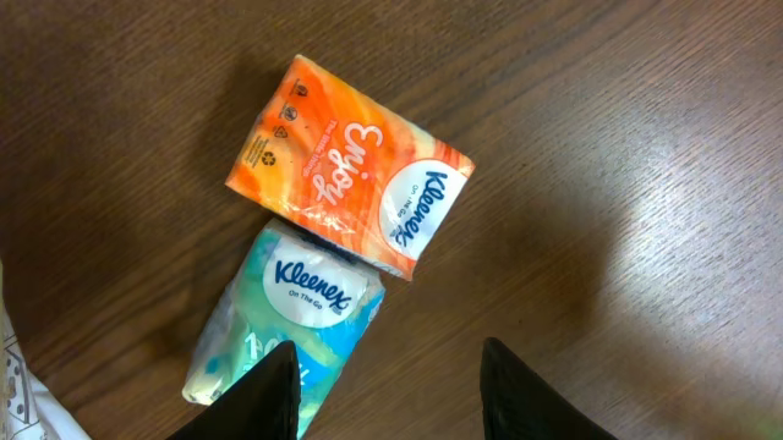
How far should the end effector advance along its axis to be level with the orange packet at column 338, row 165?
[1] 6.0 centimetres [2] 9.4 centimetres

[1]

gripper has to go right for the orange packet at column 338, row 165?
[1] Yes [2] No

[2]

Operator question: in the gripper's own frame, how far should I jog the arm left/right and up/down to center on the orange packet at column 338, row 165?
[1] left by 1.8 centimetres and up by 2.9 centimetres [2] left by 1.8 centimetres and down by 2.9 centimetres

[1]

